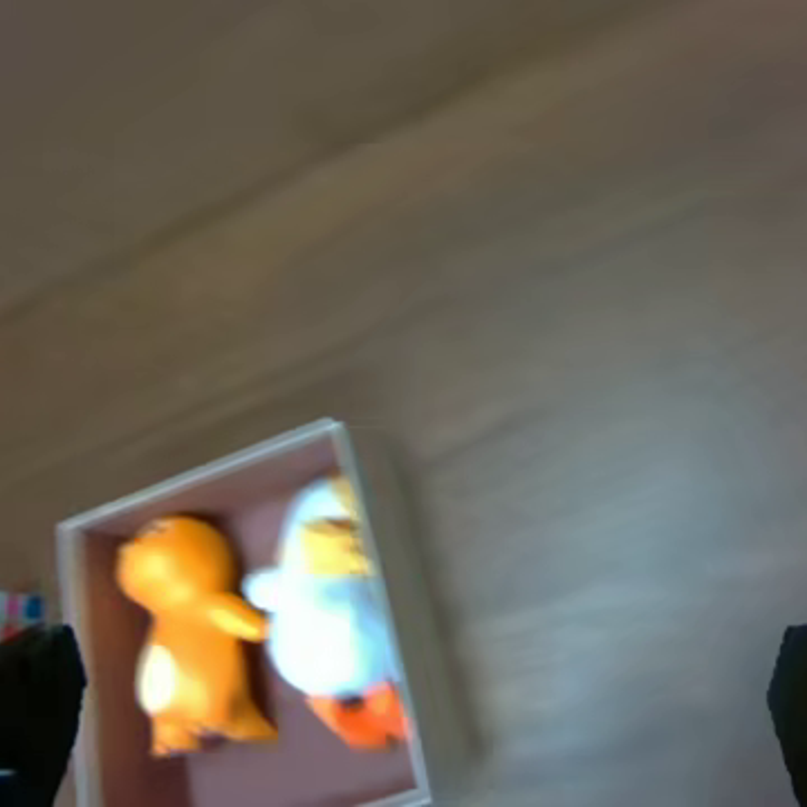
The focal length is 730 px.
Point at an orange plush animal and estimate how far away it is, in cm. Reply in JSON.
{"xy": [175, 559], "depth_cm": 44.7}
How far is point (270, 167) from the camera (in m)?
0.58
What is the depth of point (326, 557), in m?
0.41
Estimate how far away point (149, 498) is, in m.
0.43
